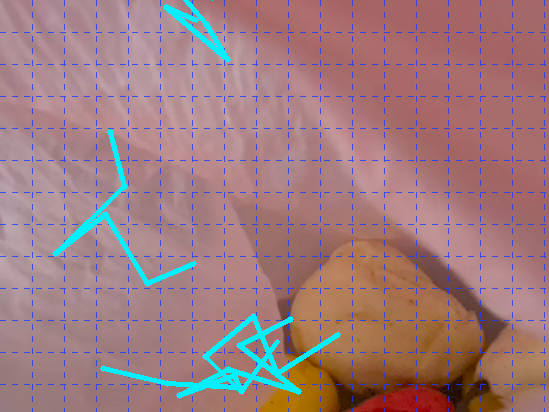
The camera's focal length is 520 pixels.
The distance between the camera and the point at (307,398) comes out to 9 in.
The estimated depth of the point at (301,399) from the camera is 9 in.
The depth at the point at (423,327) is 9 in.
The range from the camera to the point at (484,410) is 9 in.
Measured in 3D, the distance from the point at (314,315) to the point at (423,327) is 2 in.
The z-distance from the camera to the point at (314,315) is 10 in.
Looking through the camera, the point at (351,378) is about 9 in away.
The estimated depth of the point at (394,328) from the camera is 9 in.
